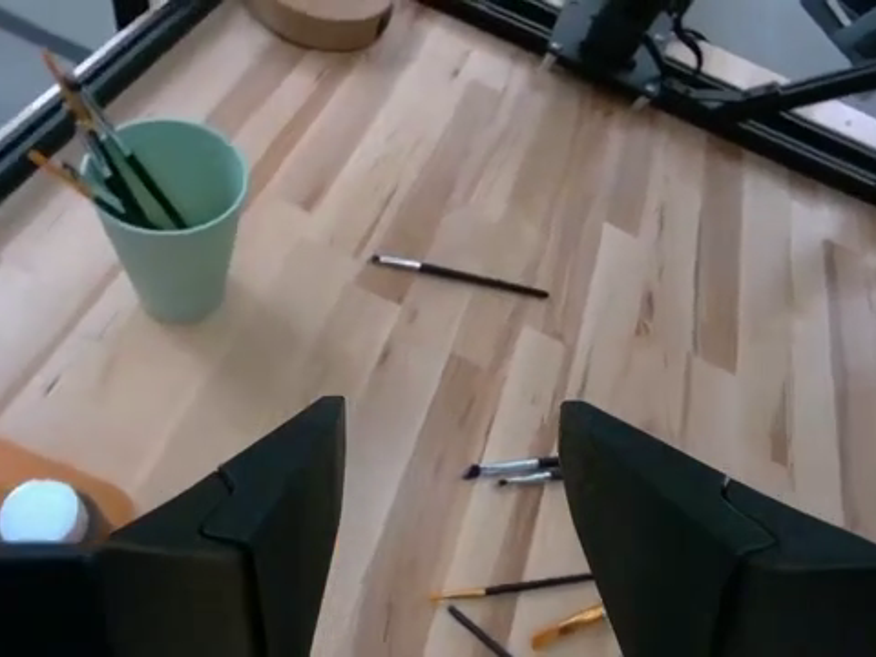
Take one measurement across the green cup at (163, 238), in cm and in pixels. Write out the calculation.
Physical size ≈ 11.9 cm
Edges: (148, 313), (189, 122)
Size in pixels = √((189 − 148)² + (313 − 122)²) = 195 px
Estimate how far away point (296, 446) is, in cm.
8.3
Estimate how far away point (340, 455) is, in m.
0.10
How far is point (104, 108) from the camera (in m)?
0.46
